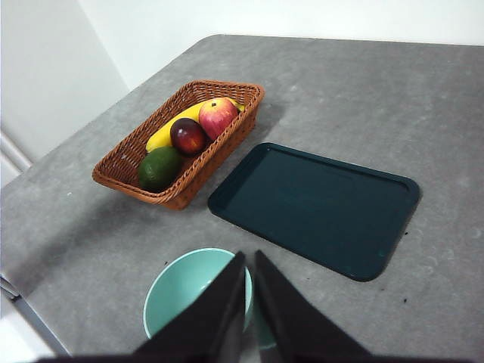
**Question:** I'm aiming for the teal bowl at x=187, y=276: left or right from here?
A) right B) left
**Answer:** B)

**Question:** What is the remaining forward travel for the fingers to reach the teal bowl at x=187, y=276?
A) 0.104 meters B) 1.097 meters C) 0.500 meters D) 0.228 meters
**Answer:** D)

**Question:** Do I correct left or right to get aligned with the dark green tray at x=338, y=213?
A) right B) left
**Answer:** A)

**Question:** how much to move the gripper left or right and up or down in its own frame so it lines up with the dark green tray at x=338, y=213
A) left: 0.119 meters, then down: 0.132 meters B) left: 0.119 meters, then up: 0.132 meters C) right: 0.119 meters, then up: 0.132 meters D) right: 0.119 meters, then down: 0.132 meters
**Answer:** D)

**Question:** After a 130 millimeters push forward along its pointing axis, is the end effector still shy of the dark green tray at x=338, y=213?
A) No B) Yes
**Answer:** B)

